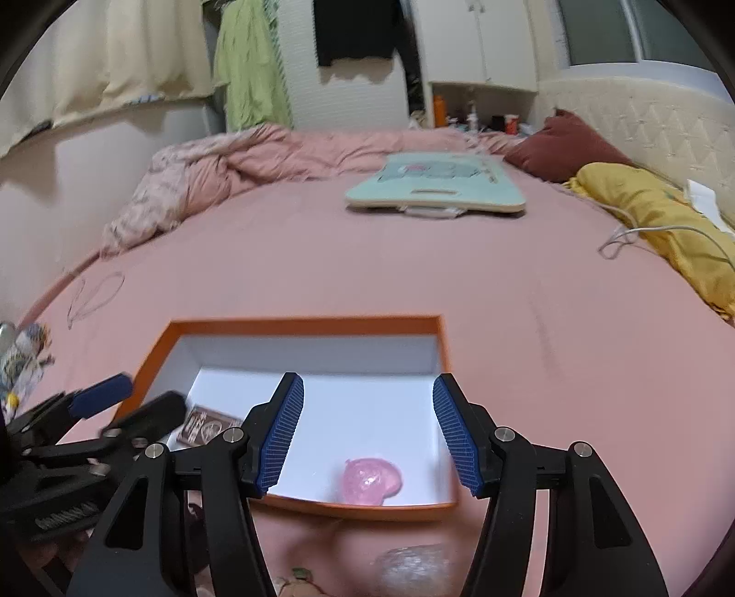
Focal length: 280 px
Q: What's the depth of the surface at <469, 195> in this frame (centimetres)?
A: ~50.7cm
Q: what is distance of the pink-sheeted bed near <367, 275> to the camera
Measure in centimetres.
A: ~36.6cm
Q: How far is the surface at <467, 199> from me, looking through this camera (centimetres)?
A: ~49.0cm
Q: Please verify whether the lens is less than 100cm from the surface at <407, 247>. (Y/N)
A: Y
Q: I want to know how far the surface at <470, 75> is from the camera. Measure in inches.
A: ~40.4in
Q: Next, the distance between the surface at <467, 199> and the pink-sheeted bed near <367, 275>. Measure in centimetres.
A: ~28.2cm
